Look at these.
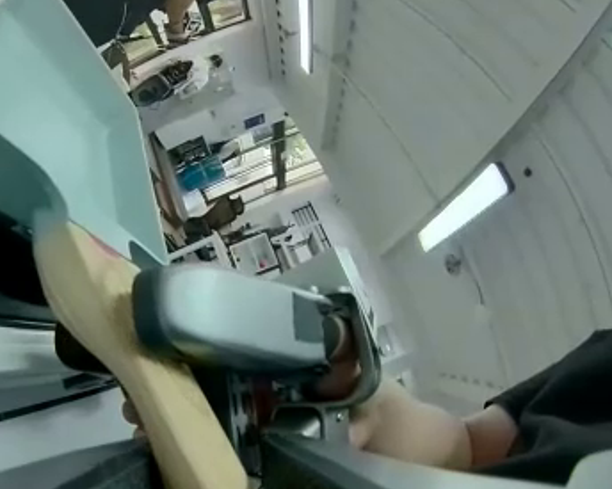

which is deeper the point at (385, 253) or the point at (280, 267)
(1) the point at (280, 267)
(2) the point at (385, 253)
2
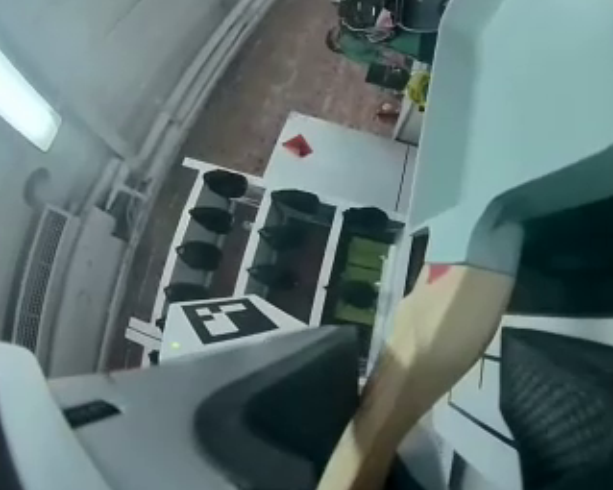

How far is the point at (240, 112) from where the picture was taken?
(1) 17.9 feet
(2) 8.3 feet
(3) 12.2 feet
2
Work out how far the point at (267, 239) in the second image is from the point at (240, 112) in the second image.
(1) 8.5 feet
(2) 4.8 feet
2
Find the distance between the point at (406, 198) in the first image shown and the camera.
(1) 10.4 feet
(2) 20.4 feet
1
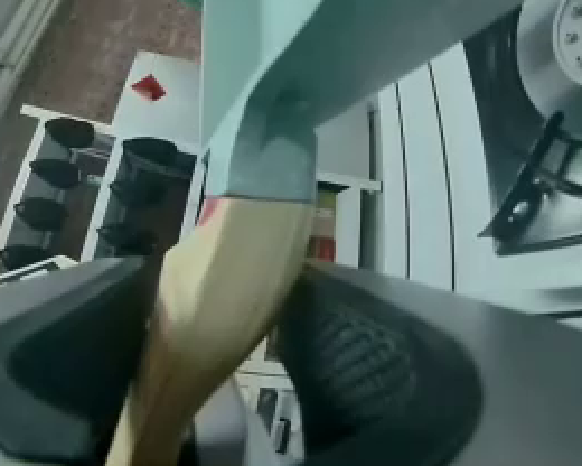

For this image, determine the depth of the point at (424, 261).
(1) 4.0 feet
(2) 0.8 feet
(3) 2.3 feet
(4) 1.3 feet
4
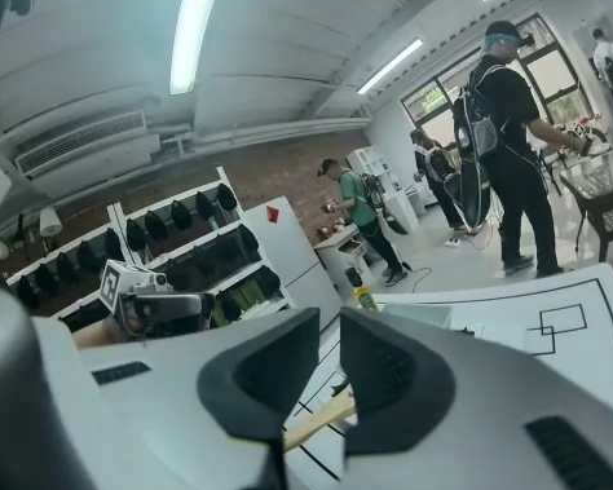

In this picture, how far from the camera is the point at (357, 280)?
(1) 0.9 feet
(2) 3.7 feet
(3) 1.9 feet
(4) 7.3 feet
3
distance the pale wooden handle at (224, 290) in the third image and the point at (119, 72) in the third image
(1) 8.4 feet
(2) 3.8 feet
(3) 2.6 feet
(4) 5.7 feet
1
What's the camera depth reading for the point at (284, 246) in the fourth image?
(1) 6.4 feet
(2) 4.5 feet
1
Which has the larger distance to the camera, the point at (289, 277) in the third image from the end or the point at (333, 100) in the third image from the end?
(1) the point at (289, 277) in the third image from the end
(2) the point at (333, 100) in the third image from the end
2
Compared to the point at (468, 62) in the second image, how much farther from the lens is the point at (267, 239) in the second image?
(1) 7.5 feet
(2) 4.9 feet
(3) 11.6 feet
2
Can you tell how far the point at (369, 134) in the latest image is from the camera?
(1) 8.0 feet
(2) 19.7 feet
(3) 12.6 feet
3
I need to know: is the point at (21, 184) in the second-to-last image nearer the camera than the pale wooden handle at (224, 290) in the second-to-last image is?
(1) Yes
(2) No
2
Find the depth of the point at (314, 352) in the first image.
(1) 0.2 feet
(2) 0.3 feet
2
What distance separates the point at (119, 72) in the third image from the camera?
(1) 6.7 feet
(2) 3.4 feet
1
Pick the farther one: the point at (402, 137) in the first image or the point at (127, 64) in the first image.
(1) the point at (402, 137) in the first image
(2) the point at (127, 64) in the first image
1
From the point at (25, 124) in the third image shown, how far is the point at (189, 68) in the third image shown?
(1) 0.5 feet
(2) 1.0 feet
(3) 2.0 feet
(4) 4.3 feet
4
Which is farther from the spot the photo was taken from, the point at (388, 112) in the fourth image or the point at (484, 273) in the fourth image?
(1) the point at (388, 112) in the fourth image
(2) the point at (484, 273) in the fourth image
1
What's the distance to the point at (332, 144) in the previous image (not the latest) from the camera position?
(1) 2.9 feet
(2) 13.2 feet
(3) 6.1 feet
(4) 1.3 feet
3
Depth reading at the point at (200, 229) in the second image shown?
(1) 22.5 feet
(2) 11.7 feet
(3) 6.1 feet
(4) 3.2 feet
3
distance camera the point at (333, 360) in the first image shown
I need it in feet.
0.5 feet
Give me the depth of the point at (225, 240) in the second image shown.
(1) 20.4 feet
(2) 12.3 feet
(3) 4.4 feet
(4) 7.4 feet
4
